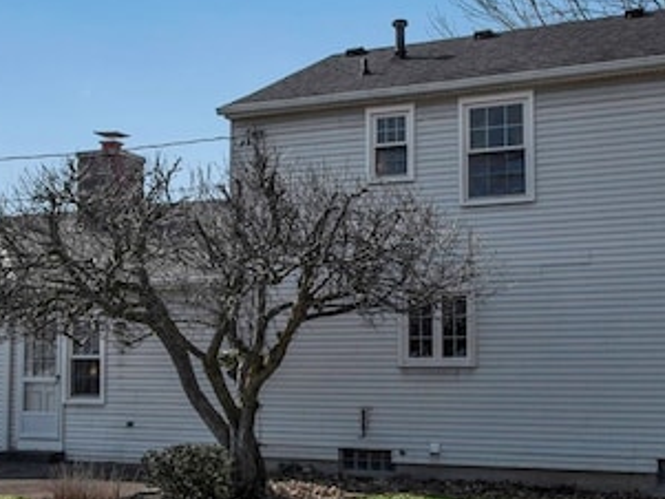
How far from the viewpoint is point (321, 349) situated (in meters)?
13.5

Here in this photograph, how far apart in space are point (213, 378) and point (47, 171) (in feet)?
10.1

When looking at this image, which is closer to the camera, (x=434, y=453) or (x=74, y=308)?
(x=74, y=308)

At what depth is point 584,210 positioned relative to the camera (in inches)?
486

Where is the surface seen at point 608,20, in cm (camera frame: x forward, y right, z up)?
(1446, 441, 363)

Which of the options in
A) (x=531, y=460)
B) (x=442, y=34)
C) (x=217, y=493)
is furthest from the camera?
(x=442, y=34)

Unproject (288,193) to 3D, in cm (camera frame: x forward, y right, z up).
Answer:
(1034, -52, 65)

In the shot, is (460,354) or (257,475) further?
(460,354)

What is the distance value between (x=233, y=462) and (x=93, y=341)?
5.42 metres

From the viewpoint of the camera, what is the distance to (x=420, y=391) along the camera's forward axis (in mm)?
12876

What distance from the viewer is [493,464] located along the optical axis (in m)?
12.3

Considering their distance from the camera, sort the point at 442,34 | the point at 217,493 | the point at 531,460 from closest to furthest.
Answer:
the point at 217,493 < the point at 531,460 < the point at 442,34

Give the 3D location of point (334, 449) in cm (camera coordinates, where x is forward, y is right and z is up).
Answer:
(1322, 3, -304)

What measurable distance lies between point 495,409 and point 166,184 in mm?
5656

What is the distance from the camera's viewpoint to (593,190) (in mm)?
12322

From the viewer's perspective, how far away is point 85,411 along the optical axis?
14880mm

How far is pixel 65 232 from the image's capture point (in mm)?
10054

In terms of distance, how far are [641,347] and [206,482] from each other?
605 cm

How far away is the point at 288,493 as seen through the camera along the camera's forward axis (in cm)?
1093

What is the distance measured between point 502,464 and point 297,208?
16.6ft

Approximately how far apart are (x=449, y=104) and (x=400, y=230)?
3.38 meters

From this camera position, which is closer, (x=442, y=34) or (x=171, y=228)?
(x=171, y=228)

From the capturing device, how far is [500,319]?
12.6 m
